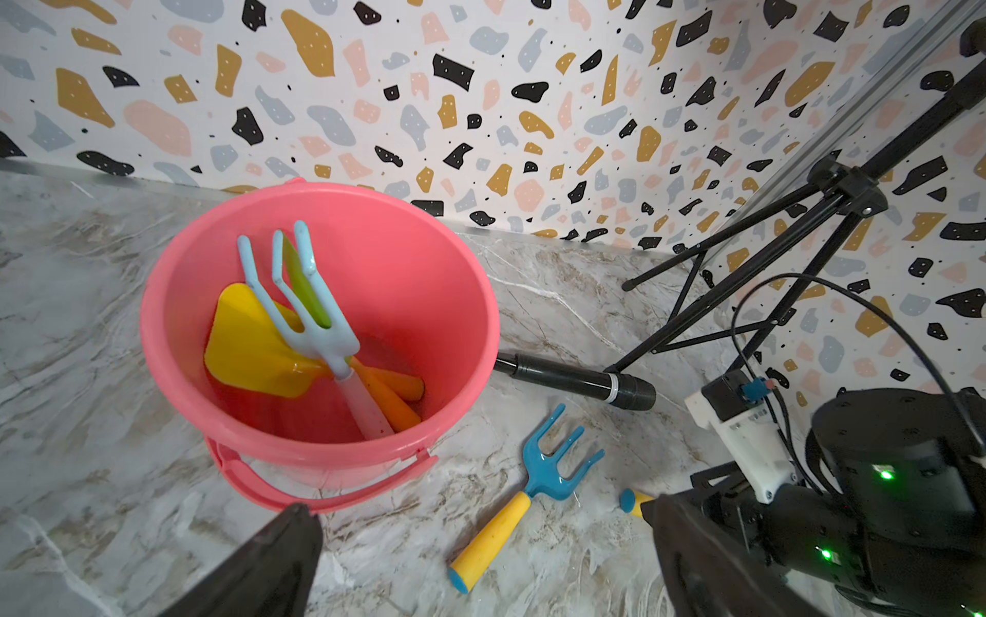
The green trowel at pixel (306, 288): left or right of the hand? Left.
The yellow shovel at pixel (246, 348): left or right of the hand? Left.
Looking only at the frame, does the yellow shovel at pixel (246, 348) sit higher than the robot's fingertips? Yes.
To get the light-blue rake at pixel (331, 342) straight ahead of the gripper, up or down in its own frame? Down.
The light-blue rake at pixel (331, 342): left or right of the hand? Left.
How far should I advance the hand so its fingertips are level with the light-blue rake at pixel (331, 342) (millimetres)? 169 millimetres.
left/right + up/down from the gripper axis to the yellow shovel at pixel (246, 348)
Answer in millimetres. Left 174 millimetres / down 41 millimetres.
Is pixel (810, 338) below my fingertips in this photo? No.
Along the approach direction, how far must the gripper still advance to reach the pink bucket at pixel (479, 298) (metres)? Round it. 0.19 metres.
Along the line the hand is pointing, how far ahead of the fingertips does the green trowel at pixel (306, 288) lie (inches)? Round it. 7 inches.
